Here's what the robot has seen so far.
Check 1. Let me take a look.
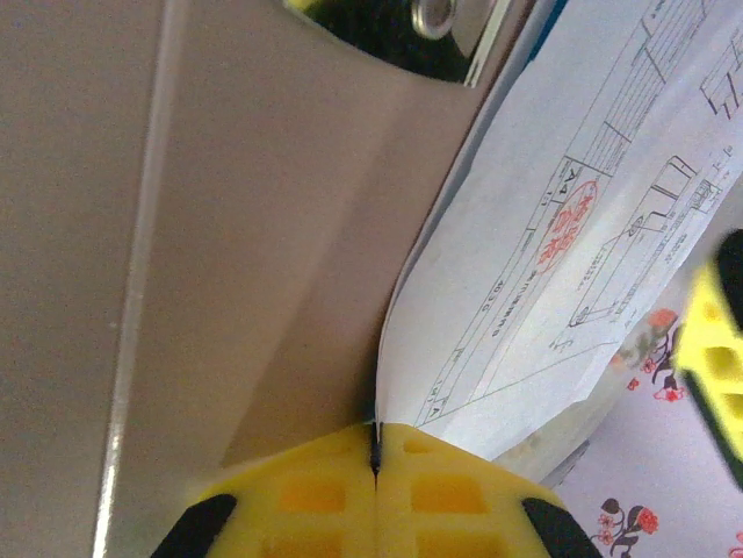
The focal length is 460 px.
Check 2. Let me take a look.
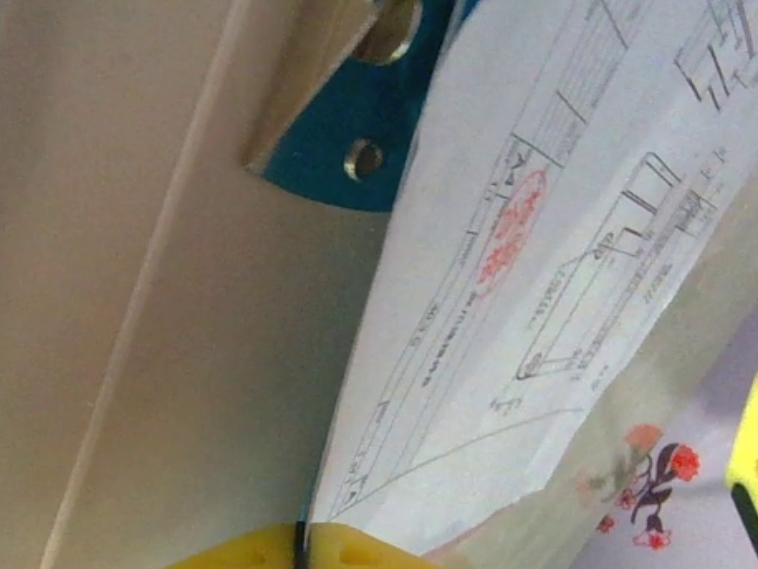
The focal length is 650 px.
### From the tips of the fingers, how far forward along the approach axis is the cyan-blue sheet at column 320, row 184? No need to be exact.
roughly 7 millimeters

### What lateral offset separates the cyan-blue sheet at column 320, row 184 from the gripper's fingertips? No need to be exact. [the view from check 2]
right 2 millimeters

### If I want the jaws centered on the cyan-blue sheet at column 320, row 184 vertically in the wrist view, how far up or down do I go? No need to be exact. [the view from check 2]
up 48 millimeters

